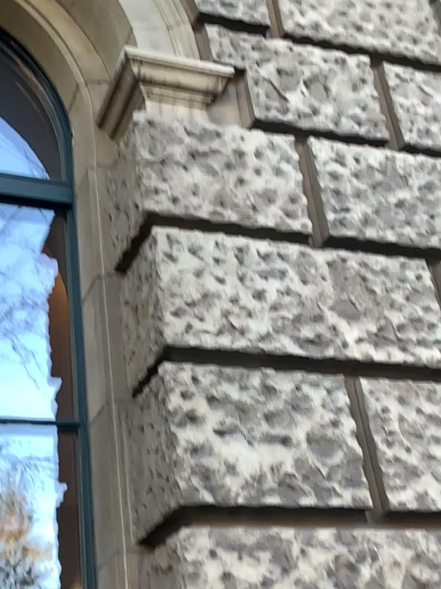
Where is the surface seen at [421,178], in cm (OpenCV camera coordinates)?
(80, -46, 369)

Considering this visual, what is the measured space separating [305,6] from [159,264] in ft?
5.44

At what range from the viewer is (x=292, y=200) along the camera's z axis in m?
3.36

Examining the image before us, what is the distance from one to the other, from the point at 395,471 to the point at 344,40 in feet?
6.47

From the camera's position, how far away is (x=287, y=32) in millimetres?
3892

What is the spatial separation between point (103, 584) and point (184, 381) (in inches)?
27.1

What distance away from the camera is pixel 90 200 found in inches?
135

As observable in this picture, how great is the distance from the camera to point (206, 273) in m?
3.01

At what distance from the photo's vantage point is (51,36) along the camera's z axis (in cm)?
387

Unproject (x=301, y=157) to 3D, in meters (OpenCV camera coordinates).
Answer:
(0.30, -0.52, 3.51)

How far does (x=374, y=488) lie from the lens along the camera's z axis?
2851 mm

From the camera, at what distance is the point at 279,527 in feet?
8.67

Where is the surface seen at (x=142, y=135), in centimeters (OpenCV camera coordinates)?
(-29, -58, 334)

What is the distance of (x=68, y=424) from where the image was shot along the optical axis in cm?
327

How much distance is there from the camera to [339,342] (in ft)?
10.1
